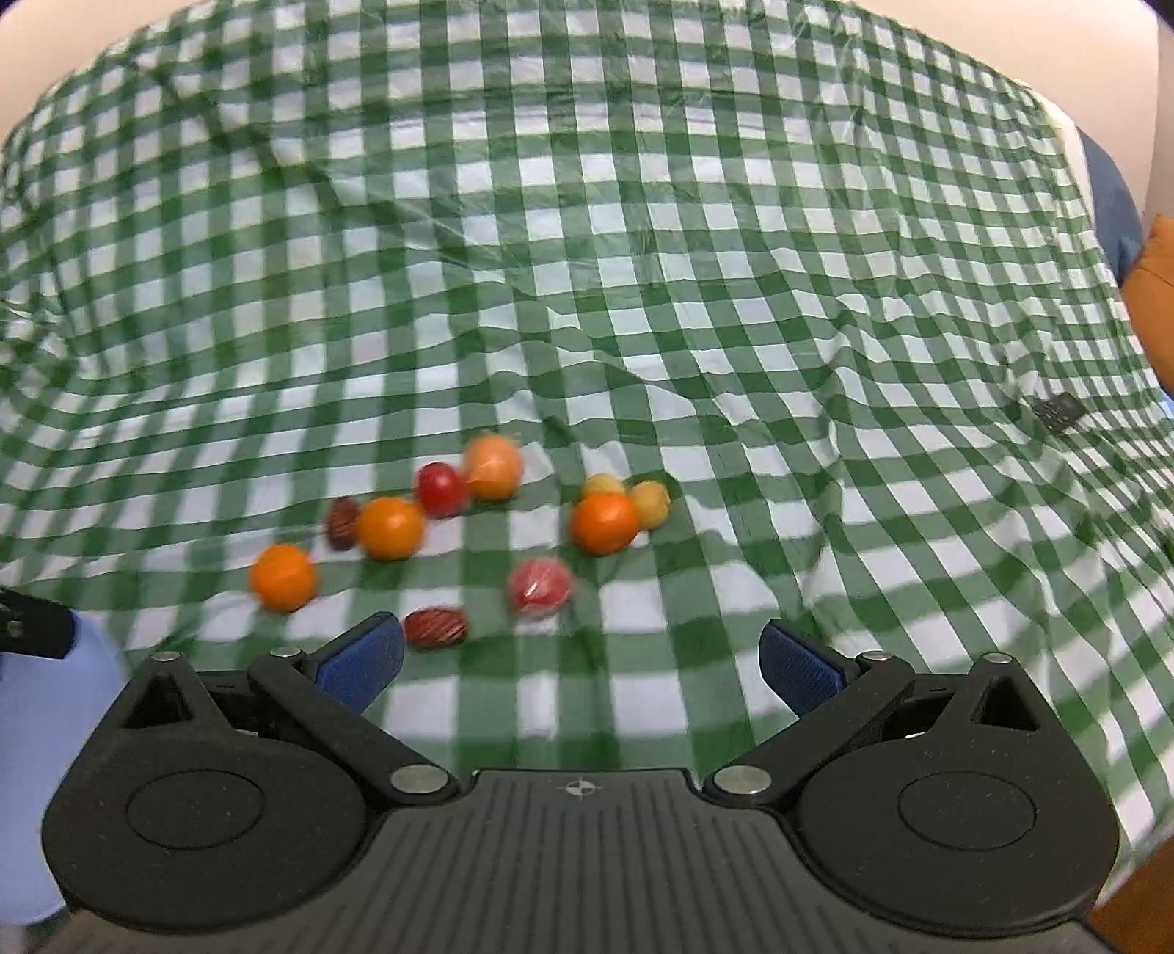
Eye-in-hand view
<question>What's the actual width across the red plastic-wrapped fruit at pixel x=540, y=584?</question>
<answer>about 3.2 centimeters</answer>
<question>How far is the red plastic-wrapped fruit at pixel x=540, y=584 from me, looking through this camera?</question>
<answer>about 26.1 centimeters</answer>
